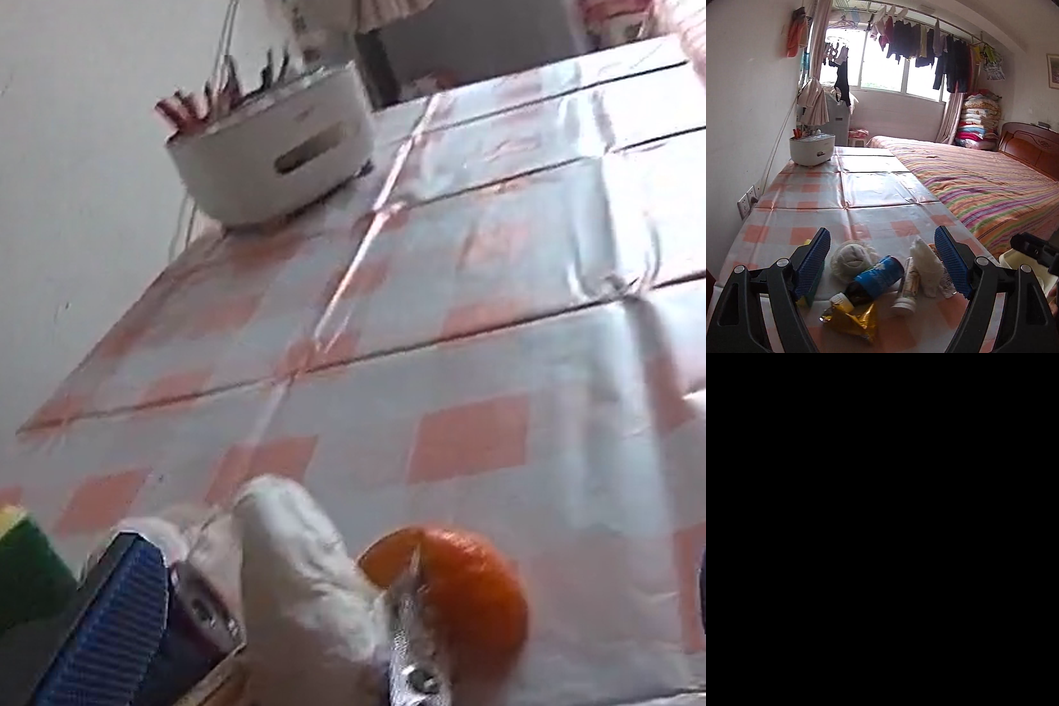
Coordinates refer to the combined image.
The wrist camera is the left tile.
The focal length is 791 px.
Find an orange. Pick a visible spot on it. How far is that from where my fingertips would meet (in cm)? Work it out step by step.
Where the fingertips would meet: at (437, 558), depth ~ 12.9 cm
Orange: at (459, 585), depth ~ 24.3 cm
Ahead = object depth - fingertip depth = 24.3 - 12.9 = 11.4 cm
Right of the fingertips ~ 0.8 cm
Down from the fingertips ~ 4.2 cm
Total distance = sqrt(ahead**2 + right**2 + down**2) = sqrt(11.4**2 + 0.8**2 + 4.2**2) = 12.2 cm
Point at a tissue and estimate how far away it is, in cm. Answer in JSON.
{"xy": [312, 631], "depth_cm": 22.0}
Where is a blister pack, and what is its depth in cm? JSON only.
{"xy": [420, 688], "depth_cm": 21.7}
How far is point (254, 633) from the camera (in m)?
0.225
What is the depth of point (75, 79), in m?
1.003
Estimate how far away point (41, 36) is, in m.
0.941
